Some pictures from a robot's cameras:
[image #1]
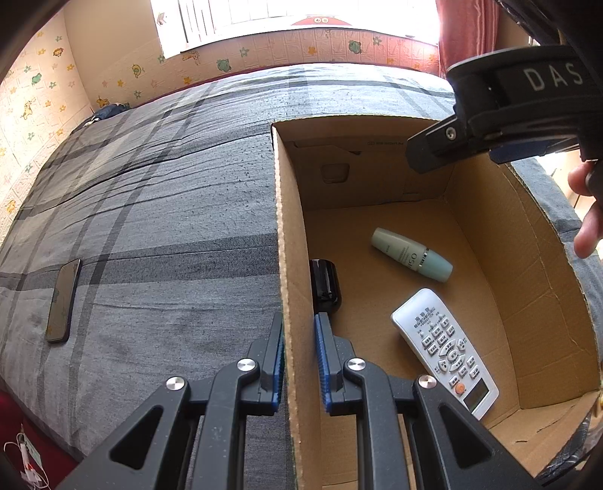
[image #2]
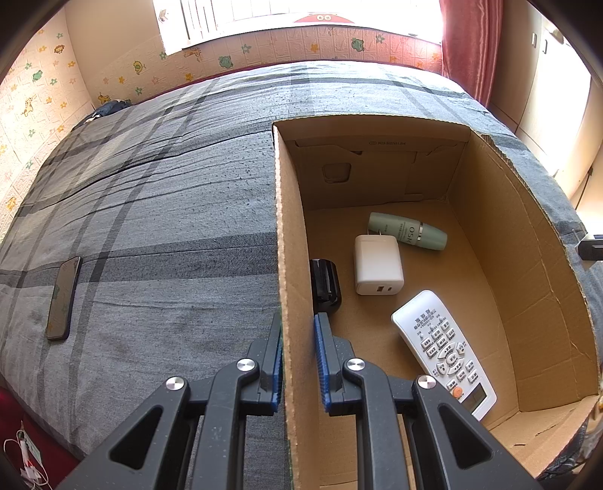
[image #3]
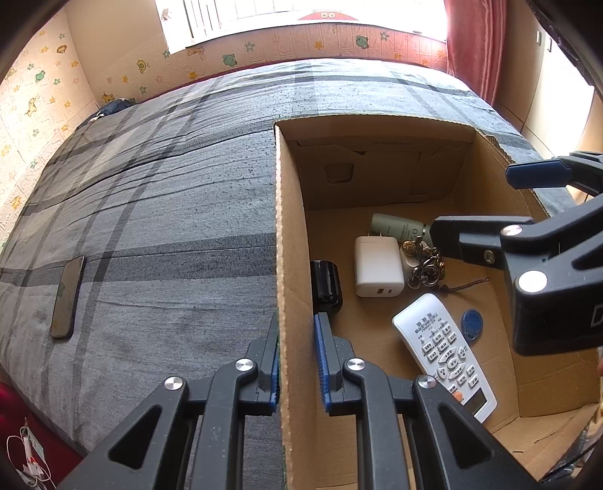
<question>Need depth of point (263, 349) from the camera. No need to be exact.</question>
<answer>3 inches</answer>
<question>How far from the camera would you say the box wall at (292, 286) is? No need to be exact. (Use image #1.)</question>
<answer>4 inches</answer>
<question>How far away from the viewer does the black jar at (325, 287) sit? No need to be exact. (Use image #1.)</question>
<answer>7 inches</answer>
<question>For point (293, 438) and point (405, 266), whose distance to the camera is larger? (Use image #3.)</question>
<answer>Point (405, 266)</answer>
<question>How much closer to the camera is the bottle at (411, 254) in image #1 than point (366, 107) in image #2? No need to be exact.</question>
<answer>9 inches</answer>
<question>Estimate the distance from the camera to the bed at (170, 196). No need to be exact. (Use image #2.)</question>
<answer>13 inches</answer>
